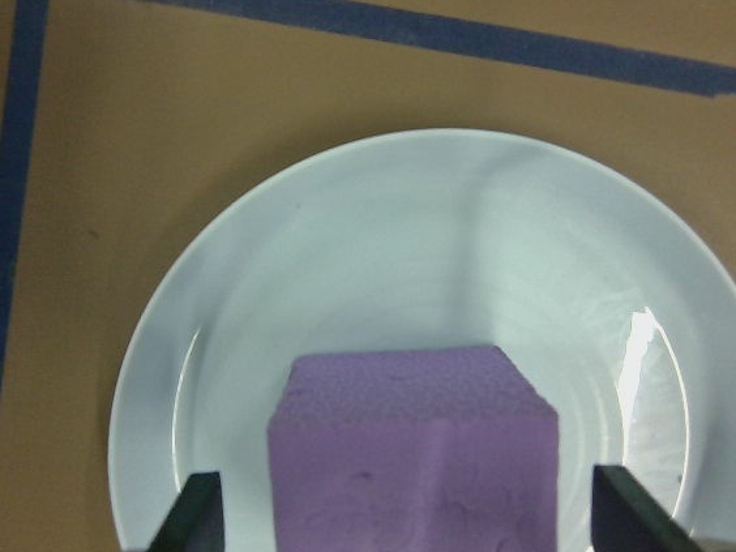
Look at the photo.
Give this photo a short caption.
Purple block over a white plate
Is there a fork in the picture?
No, there is no fork in view.
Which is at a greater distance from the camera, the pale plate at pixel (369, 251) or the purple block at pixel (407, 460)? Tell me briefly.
That's the pale plate.
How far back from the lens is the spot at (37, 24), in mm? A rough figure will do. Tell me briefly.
185 millimeters.
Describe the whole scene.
A purple block is seen over a shiny, pale round plate, with dark gripper tips on either side of it. The plate rests on a brown surface marked with strips of dark blue tape along the top and left.
